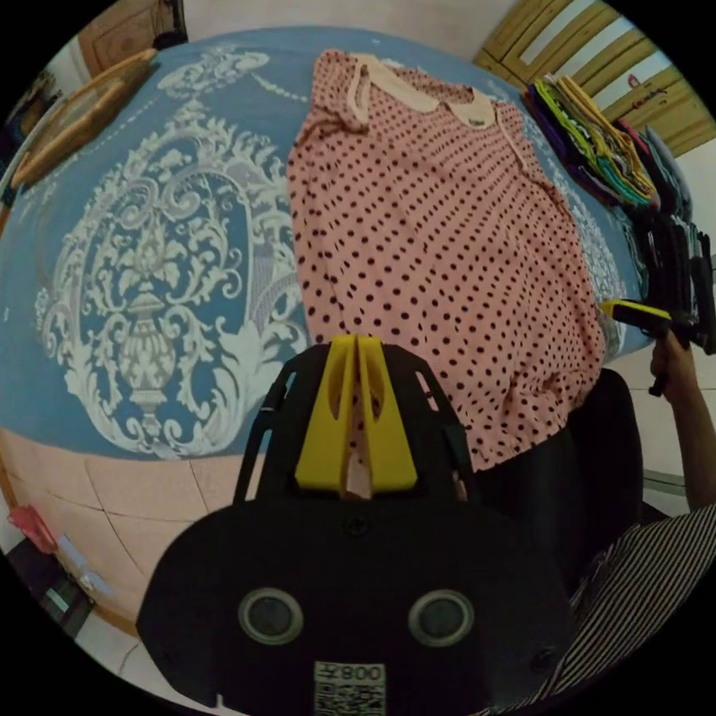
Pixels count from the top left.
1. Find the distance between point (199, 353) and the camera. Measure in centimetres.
20.4 centimetres.
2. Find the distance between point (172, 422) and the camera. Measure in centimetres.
19.2 centimetres.
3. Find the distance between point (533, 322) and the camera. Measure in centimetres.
27.8 centimetres.
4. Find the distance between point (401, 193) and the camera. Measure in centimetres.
24.9 centimetres.
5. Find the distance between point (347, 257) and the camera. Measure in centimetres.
22.9 centimetres.
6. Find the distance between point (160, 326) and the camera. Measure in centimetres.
19.6 centimetres.
